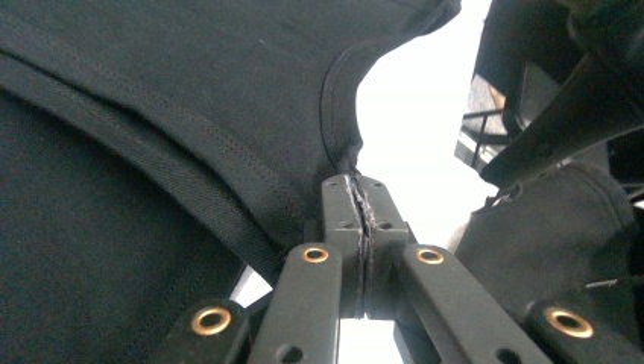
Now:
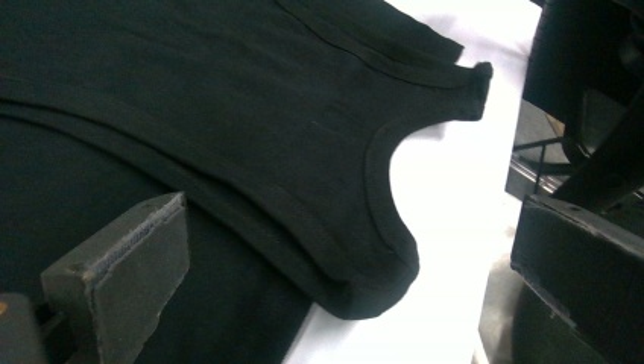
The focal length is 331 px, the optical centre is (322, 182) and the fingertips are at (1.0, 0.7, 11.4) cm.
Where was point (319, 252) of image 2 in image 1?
[256, 194]
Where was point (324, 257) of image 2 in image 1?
[262, 199]
